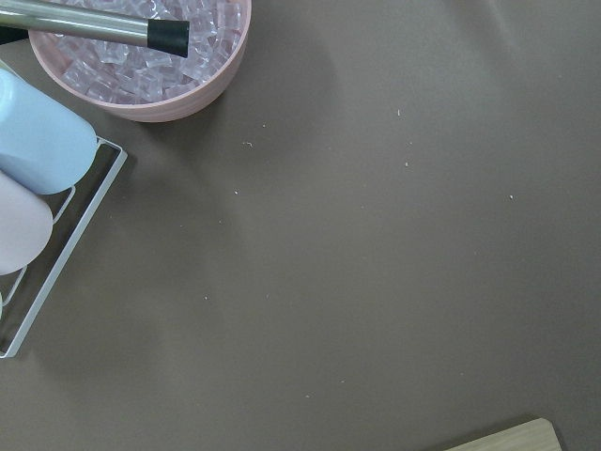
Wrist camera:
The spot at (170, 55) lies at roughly 0.44m from the camera.
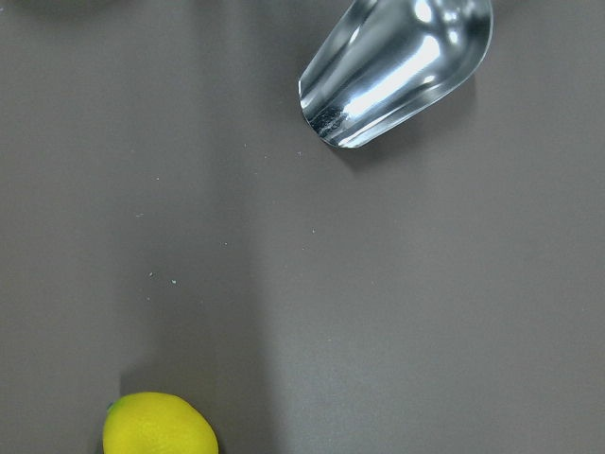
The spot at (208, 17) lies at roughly 0.35m from the camera.
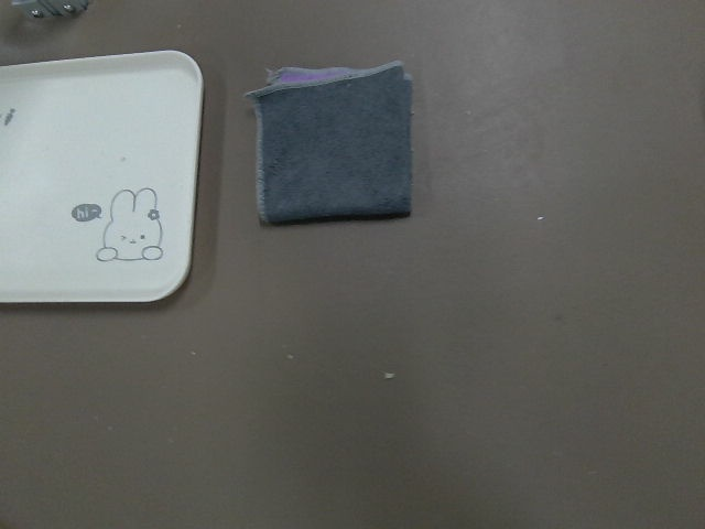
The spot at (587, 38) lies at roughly 0.40m from the camera.
